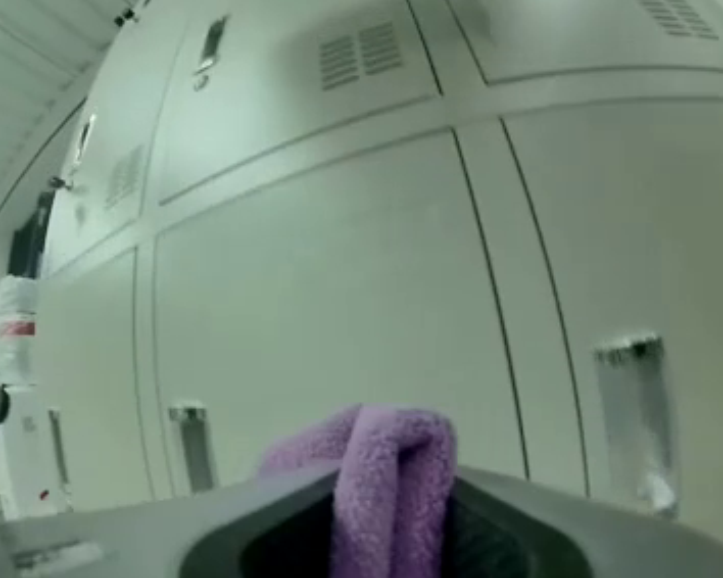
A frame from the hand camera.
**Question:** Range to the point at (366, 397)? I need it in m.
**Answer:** 0.167m

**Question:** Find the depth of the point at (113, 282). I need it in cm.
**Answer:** 27.4cm

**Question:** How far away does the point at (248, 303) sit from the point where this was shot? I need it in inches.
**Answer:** 8.2in

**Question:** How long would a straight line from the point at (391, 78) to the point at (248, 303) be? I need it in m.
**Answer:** 0.193m

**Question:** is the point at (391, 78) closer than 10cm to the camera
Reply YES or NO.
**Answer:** NO

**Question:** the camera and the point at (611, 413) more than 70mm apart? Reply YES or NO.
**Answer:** YES

